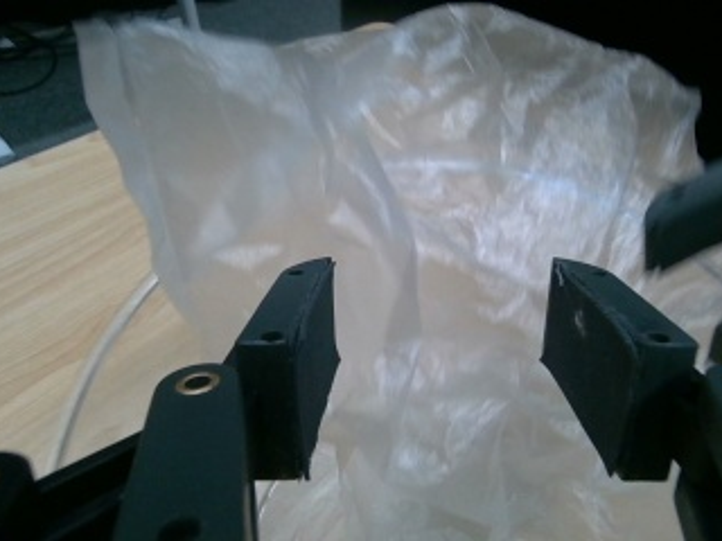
Operator: In the actual world, the spot at pixel (287, 449) is how far from the spot at pixel (89, 440) in cm? Roughly is fine. Number only.
Robot: 22
Operator: the depth at the spot at pixel (104, 246) in cm? Roughly is fine. Number only.
Robot: 33
Operator: Which is nearer in depth, the spot at pixel (375, 472) or the spot at pixel (84, 348)?
Robot: spot at pixel (375, 472)
Operator: Work out which of the spot at pixel (5, 28) and the spot at pixel (89, 440) is closer to the camera.
Robot: spot at pixel (89, 440)
Operator: The spot at pixel (5, 28) from the spot at pixel (375, 472), distance in cm? Roughly is fine. Number only.
Robot: 216
